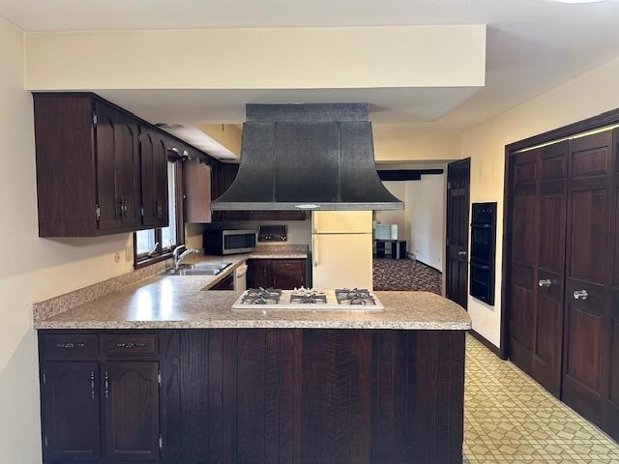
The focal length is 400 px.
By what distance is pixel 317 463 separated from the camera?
2.25 meters

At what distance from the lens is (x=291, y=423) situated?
2.25 meters

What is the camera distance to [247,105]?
245cm

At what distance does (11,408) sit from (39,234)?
0.91 m

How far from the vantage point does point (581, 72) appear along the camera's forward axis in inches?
113

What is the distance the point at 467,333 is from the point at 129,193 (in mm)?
4150

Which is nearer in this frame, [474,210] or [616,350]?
[616,350]

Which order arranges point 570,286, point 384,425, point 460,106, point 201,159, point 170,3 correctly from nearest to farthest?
point 170,3
point 384,425
point 570,286
point 460,106
point 201,159

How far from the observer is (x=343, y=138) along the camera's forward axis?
8.07ft

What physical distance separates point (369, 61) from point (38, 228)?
79.7 inches

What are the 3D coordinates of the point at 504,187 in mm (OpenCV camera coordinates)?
(1927, -445, 3990)

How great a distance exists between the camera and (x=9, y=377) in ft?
6.72

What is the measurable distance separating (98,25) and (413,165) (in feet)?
14.9

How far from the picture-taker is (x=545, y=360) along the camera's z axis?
11.3 feet

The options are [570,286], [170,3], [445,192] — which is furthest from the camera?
[445,192]

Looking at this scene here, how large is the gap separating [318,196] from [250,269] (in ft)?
10.4

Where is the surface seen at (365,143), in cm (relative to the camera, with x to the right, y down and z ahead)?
(34, -54, 246)

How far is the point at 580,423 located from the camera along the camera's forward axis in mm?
2889

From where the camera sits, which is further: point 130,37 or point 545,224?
point 545,224

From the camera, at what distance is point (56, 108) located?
88.0 inches

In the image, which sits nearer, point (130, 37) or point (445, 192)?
point (130, 37)

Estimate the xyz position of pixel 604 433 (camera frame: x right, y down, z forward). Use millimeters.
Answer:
(1997, 1363, 2729)

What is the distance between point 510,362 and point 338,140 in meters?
3.01
